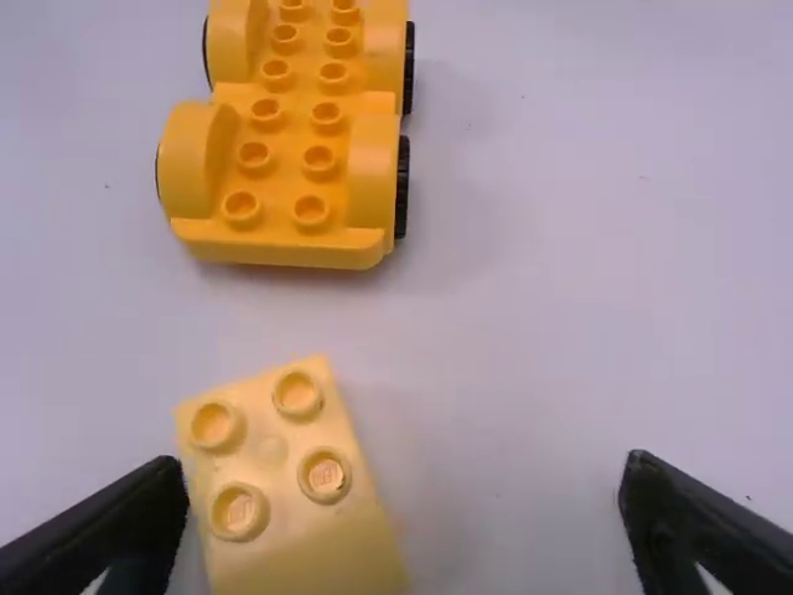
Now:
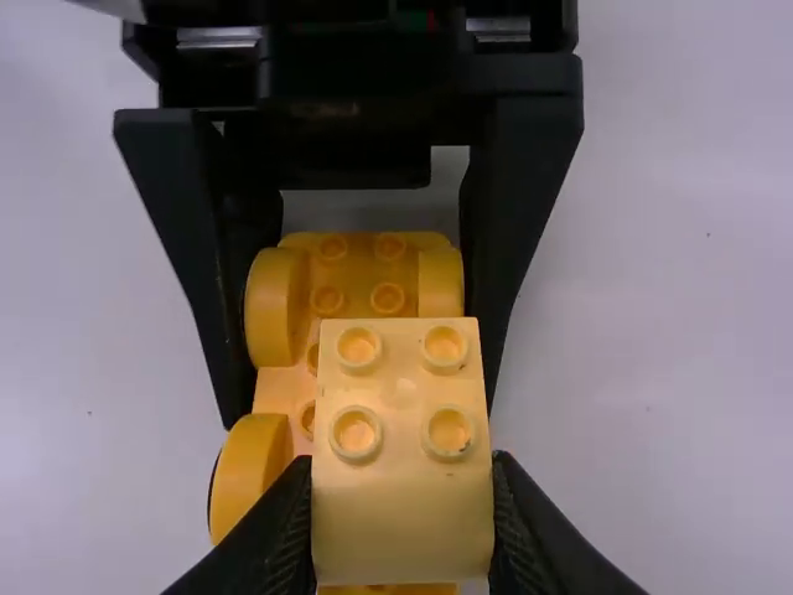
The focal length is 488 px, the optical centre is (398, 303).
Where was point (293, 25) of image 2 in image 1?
out of view
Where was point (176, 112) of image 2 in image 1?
moved
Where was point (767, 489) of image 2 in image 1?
[734, 240]
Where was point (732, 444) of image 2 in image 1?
[704, 210]
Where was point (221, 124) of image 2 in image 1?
out of view
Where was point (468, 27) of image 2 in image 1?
out of view
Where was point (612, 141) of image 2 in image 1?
out of view
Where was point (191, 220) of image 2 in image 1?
out of view
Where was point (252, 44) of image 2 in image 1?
out of view
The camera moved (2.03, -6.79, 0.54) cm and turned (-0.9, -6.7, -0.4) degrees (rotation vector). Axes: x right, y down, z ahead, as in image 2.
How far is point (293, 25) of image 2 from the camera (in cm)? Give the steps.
In image 1: out of view, so can't triangulate
Depth by eye: about 9.7 cm
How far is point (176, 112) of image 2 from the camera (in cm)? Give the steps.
In image 1: it moved, so can't triangulate
Depth by eye: about 9.8 cm
